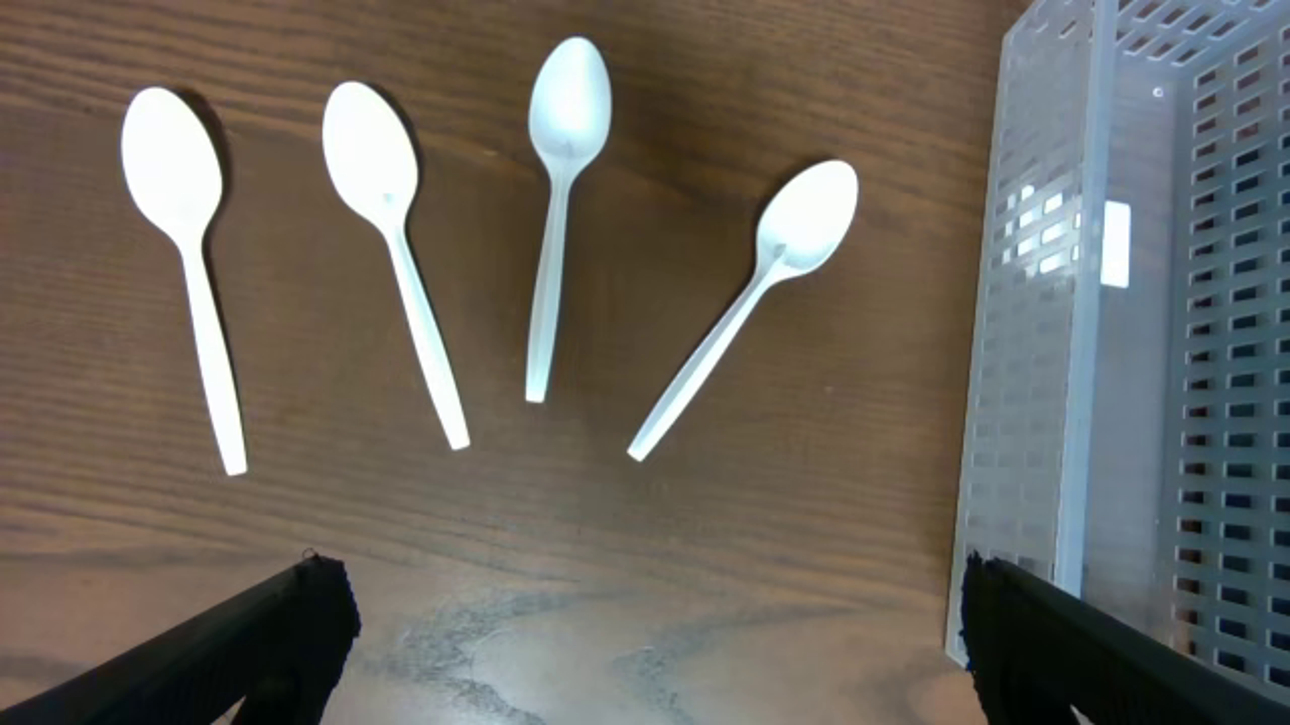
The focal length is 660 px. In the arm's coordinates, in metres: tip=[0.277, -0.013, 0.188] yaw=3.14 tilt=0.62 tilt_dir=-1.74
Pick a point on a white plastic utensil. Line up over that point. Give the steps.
White plastic utensil: pixel (168, 152)
Going straight down, the gripper lands at: (593, 509)
Gap right in the picture ≈ -0.188 m
Gap up in the picture ≈ 0.154 m
Picture right, in the arm's axes = (cos(yaw), sin(yaw)) = (cos(3.14), sin(3.14)) = (-1.000, 0.002)
Picture up, in the arm's axes = (-sin(yaw), cos(yaw)) = (-0.002, -1.000)
Move = gap right × picture right + gap up × picture up = -0.188 × (-1.000, 0.002) + 0.154 × (-0.002, -1.000) = (0.188, -0.154) m
Goal = tip + move = (0.277, -0.013) + (0.188, -0.154) = (0.465, -0.167) m
Distance to move = √(0.188² + (-0.154)²) = 0.243 m
Already lined up (within 0.02 m)? 0.243 ≥ 0.02, so no
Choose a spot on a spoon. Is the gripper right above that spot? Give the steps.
Spoon: pixel (803, 224)
Going straight down, the gripper lands at: (593, 509)
Gap right in the picture ≈ 0.096 m
Gap up in the picture ≈ 0.133 m
Picture right, in the arm's axes = (cos(yaw), sin(yaw)) = (cos(3.14), sin(3.14)) = (-1.000, 0.002)
Picture up, in the arm's axes = (-sin(yaw), cos(yaw)) = (-0.002, -1.000)
Move = gap right × picture right + gap up × picture up = 0.096 × (-1.000, 0.002) + 0.133 × (-0.002, -1.000) = (-0.096, -0.133) m
Goal = tip + move = (0.277, -0.013) + (-0.096, -0.133) = (0.181, -0.146) m
Distance to move = √((-0.096)² + (-0.133)²) = 0.164 m
Lined up (within 0.02 m)? 0.164 ≥ 0.02, so no
